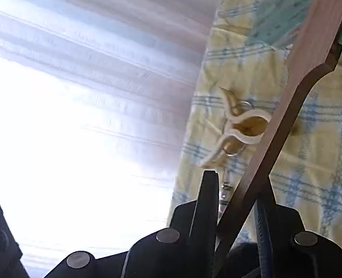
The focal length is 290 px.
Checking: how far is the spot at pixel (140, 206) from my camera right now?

20.6 inches.

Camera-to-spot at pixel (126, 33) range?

16.0 inches.

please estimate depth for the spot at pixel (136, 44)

16.5 inches.

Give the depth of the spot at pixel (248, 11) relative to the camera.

9.7 inches.

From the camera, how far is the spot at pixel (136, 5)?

14.5 inches.

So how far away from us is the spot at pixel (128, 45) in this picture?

16.2 inches.

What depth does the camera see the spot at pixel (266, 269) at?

3.0 inches.

